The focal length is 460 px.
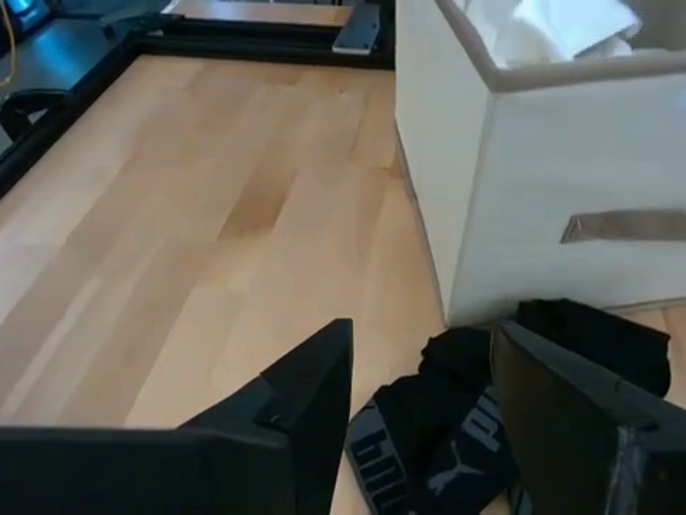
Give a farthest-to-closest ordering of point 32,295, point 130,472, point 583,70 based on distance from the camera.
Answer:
point 32,295, point 583,70, point 130,472

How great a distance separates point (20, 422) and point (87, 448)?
37.5 cm

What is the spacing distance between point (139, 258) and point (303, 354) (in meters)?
0.38

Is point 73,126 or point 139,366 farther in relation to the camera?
point 73,126

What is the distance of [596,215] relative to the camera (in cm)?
26.7

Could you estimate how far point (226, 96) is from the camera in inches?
23.24

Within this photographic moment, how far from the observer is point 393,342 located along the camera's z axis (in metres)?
0.35

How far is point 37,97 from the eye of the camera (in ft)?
1.82

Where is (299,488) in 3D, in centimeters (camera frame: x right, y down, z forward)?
(-0.6, 3.2, 6.4)

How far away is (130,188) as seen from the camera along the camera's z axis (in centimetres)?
48.9

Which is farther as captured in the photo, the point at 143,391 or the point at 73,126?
the point at 73,126

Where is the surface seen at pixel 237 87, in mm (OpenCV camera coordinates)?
(-135, -218, 604)

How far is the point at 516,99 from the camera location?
0.677ft

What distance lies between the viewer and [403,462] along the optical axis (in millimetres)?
278

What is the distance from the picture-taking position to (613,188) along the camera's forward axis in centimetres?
25.1

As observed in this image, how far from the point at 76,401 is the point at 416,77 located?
13.71 inches

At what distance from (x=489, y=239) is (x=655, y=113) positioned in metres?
0.11

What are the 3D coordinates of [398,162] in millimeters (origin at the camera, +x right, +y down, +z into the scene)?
(59, -101, 489)

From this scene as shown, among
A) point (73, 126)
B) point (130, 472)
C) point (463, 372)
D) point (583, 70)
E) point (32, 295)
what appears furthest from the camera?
point (73, 126)

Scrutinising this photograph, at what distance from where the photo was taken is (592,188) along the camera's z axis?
0.25m

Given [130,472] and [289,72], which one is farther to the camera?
[289,72]

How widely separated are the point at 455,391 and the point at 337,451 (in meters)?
0.23

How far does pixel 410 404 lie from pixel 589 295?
0.16 m
